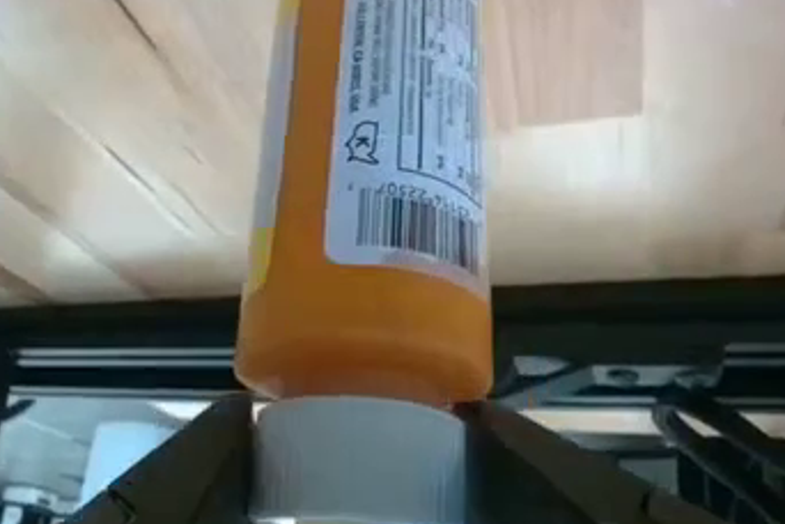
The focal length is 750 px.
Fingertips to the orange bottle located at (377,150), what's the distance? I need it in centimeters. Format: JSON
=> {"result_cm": 4.1}
